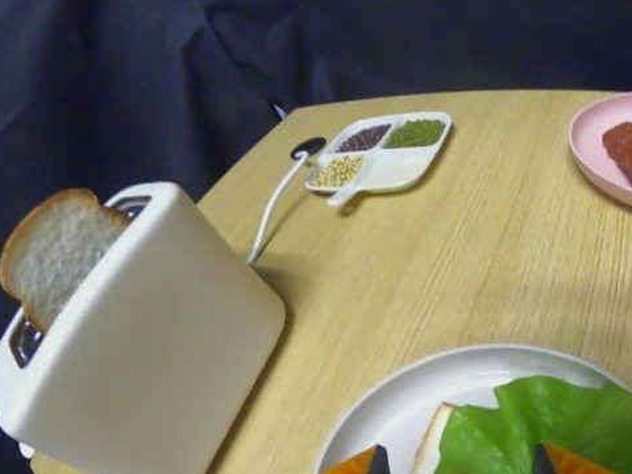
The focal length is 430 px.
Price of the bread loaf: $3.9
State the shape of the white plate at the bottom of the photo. Round
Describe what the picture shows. A wooden table holds a white toaster with bread in it, a divided dish of beans and grains, a pink plate, and a white plate with bread and a green leaf, against a dark cloth backdrop.
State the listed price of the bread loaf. $3.9
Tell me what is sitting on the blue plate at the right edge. The plate at the right edge is pink, not blue, and it holds a reddish-brown item.
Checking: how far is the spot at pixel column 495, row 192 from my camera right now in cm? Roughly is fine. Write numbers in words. thirty-eight centimetres
